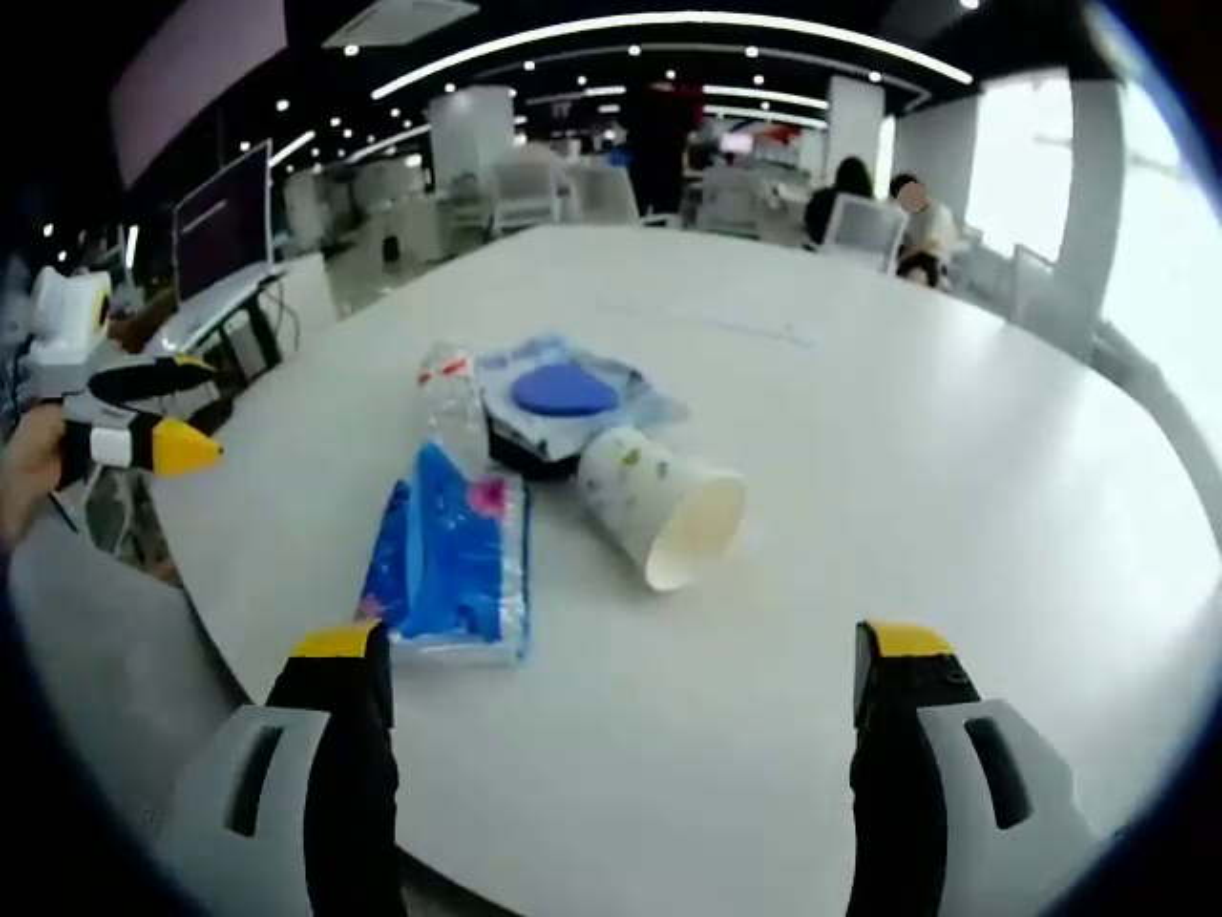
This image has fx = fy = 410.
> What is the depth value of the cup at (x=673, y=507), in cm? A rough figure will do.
18 cm, roughly.
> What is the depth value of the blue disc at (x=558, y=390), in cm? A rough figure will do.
32 cm, roughly.
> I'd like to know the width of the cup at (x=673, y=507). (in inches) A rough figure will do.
roughly 2 in
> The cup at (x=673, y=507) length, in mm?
Roughly 93 mm at its longest.
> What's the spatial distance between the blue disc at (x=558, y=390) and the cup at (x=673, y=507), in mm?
171 mm
